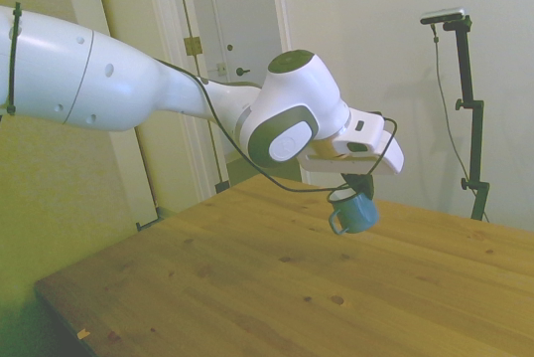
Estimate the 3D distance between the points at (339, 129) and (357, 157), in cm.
8.0
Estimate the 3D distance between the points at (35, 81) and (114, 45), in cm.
8.4
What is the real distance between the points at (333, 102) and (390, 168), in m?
0.16
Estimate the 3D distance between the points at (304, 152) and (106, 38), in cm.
37.8
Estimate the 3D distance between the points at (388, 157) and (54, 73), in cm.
45.3
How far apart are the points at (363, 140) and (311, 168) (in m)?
0.17
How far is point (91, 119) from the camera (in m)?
0.42
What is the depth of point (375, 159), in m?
0.65
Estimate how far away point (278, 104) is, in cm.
54.9
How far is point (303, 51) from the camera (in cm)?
57.1
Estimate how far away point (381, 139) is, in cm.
62.7
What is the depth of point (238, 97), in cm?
61.4
